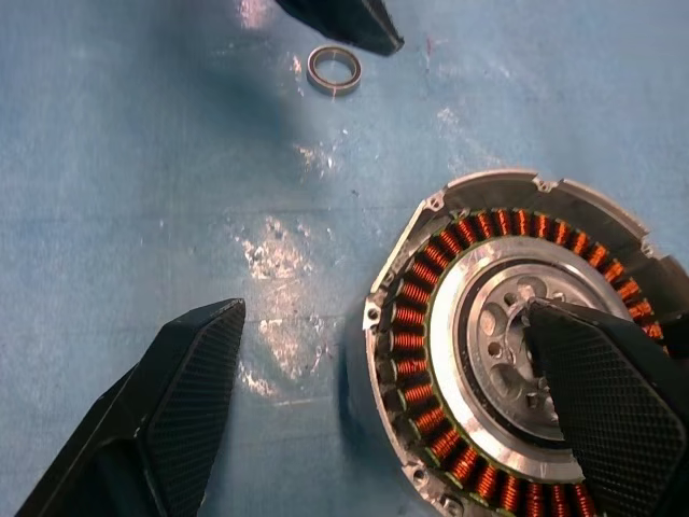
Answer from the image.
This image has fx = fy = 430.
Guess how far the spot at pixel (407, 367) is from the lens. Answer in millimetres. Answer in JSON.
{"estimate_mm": 104}
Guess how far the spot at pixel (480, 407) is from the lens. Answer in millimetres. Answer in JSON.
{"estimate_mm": 101}
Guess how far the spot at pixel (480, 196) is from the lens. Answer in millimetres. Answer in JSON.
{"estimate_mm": 122}
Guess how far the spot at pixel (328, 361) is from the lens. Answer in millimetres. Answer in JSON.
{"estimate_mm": 125}
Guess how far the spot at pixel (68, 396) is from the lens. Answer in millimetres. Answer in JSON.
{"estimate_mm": 109}
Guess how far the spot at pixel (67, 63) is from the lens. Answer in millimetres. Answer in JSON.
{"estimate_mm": 143}
